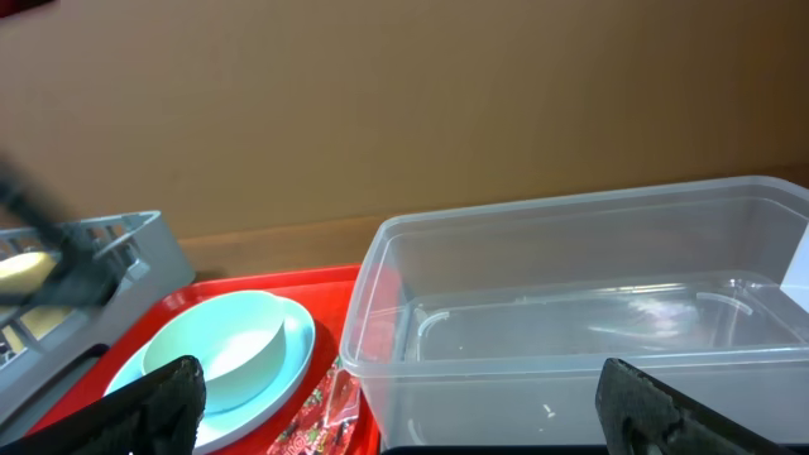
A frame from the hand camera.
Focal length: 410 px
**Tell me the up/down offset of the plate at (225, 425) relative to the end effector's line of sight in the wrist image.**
186 millimeters down relative to the gripper axis.

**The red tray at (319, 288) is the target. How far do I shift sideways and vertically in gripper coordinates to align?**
Go 95 millimeters to the left and 189 millimeters down.

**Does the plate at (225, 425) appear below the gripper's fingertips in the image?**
Yes.

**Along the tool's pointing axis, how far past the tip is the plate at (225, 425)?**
It's 138 millimeters.

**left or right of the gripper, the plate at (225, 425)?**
From what I can see, left.

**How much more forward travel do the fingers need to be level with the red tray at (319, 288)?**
324 millimeters forward.

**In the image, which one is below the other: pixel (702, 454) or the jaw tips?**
In the image, pixel (702, 454) is below the jaw tips.

